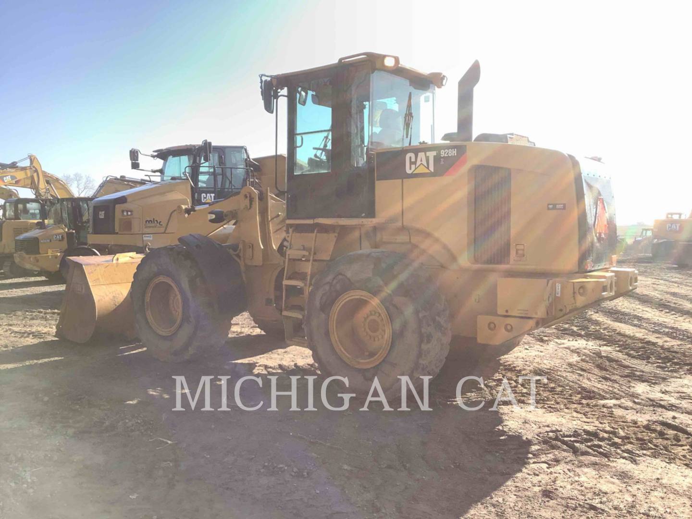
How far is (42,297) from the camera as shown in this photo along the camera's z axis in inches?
490

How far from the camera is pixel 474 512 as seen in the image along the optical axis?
312cm

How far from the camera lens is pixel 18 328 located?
335 inches

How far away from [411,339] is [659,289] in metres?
12.1

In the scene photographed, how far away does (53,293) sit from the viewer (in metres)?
13.2

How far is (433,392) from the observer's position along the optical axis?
528cm

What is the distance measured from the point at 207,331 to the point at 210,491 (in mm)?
2893

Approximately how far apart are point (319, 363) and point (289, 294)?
0.98m

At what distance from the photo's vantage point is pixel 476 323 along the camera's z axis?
4.74m

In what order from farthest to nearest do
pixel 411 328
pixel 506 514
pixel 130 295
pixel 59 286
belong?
pixel 59 286 > pixel 130 295 > pixel 411 328 > pixel 506 514

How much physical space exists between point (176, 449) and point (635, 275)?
4.29 metres

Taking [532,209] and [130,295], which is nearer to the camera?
[532,209]

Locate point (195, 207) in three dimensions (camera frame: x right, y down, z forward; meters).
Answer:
(-2.06, -0.71, 7.37)

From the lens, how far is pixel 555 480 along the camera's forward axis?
349 cm

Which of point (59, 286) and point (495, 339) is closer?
point (495, 339)

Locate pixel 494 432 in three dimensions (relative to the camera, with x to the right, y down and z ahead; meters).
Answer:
(1.18, 1.38, 4.30)

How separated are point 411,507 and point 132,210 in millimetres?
10257

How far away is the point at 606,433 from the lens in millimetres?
4258

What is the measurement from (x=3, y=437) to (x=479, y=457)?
356cm

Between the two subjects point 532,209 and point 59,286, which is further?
point 59,286

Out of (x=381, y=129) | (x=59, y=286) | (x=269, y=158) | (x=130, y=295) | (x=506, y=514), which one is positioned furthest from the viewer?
(x=59, y=286)

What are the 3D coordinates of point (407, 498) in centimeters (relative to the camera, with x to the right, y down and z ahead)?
(38, 146, 329)

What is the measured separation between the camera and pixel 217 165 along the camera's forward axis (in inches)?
447
